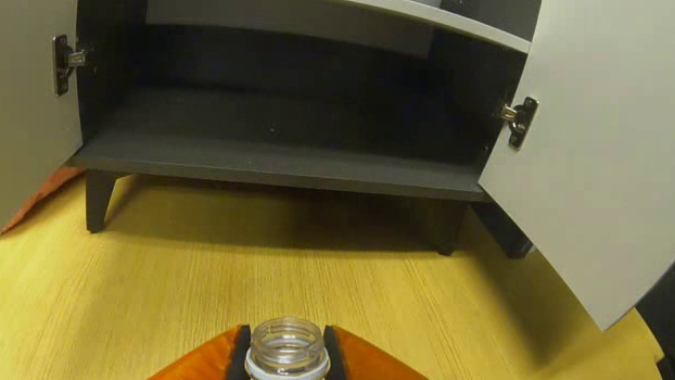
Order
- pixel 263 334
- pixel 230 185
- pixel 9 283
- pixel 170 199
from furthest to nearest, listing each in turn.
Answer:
pixel 230 185
pixel 170 199
pixel 9 283
pixel 263 334

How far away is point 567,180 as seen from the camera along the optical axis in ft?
0.839

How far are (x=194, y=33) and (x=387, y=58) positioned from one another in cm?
31.6

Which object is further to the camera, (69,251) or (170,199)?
(170,199)

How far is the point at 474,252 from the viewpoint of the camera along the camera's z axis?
472mm

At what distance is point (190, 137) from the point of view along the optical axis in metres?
0.337

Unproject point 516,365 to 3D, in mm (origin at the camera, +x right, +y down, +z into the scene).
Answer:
(210, 220, 308)

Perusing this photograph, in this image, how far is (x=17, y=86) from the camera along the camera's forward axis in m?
0.148

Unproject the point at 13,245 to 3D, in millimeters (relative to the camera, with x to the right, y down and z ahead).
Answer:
(-380, 79, 273)

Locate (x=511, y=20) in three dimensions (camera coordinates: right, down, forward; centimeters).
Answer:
(21.7, -22.5, 33.1)

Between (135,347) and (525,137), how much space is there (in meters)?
0.430

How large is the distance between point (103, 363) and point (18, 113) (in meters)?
0.242

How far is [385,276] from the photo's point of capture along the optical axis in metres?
0.398

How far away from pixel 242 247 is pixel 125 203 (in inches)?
6.98

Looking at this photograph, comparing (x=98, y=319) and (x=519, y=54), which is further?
(x=519, y=54)

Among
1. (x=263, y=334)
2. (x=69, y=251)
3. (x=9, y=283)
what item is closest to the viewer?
(x=263, y=334)

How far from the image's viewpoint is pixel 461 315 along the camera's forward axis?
365mm

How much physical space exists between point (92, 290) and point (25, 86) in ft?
0.769

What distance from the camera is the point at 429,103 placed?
532 mm

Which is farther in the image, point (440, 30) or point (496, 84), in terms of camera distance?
point (440, 30)

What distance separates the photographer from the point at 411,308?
360 millimetres

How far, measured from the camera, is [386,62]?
1.778ft

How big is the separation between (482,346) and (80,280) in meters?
0.441
